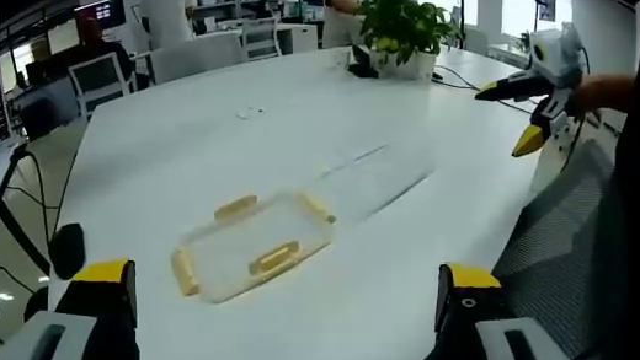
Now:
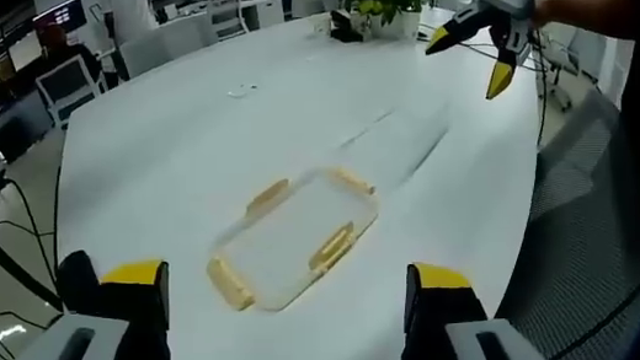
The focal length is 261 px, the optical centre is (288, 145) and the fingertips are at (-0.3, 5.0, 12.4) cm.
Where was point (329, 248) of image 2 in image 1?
[268, 259]
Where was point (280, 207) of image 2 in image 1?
[246, 220]
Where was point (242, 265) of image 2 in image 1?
[198, 259]
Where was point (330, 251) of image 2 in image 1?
[270, 262]
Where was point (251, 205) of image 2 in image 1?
[218, 212]
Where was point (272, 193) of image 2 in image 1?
[239, 206]
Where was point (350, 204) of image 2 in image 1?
[306, 228]
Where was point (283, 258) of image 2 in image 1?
[234, 262]
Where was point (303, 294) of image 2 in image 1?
[243, 294]
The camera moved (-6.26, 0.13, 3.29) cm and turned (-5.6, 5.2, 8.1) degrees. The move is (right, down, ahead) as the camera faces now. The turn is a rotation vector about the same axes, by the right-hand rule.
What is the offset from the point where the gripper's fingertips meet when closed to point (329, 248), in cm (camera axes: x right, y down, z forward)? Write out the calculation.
Match in image 1: (268, 259)
Lens distortion: small
With the camera's turn undone = (268, 259) rotated by (5.6, -5.2, -8.1) degrees = (259, 234)
Disparity in x = 259 - 329 = -70 px
Pixels from centre = 259 - 288 = -29 px
Depth = (focal length * move right - pixels from centre * move ahead) / disparity = (261 * (-6.26) - (-29) * 3.29) / (-70) = (-1633.86 - (-95.41)) / (-70) = -1538.45 / (-70) = 22.0 cm
Right of the camera ~ 3.6 cm
Down from the camera ~ 9.2 cm
Offset = (right, down, depth) - fingertips = (3.6, 9.2, 22.0) - (-0.3, 5.0, 12.4) = (3.9, 4.2, 9.6) cm
Between the fingers? no
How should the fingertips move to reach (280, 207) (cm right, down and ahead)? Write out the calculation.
Match in image 1: (246, 220)
Lens distortion: small
With the camera's turn undone = (246, 220) rotated by (5.6, -5.2, -8.1) degrees = (232, 201)
Disparity in x = 232 - 280 = -48 px
Pixels from centre = 232 - 288 = -56 px
Depth = (focal length * move right - pixels from centre * move ahead) / disparity = (261 * (-6.26) - (-56) * 3.29) / (-48) = (-1633.86 - (-184.24)) / (-48) = -1449.62 / (-48) = 30.2 cm
Right of the camera = (x - centre x) * depth / focal length = (280 - 288) * 30.2 / 261 = -0.9 cm
Down from the camera = (y - centre y) * depth / focal length = (207 - 145) * 30.2 / 261 = 7.2 cm
Offset = (right, down, depth) - fingertips = (-0.9, 7.2, 30.2) - (-0.3, 5.0, 12.4) = (-0.6, 2.2, 17.8) cm
Between the fingers? no
